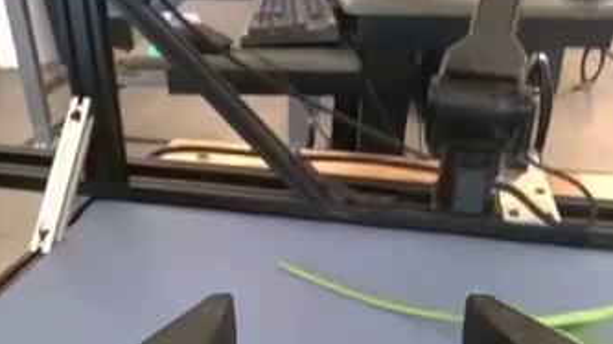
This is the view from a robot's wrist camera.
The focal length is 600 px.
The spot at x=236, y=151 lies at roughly 708mm from the camera.
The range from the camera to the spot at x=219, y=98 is 556mm.
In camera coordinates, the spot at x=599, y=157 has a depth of 2955mm.
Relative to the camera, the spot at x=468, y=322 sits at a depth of 102mm.
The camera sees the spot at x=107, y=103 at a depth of 579mm.
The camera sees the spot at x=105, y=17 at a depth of 549mm.
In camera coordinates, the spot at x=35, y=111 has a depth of 2690mm.
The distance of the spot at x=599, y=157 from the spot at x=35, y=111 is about 2683mm.
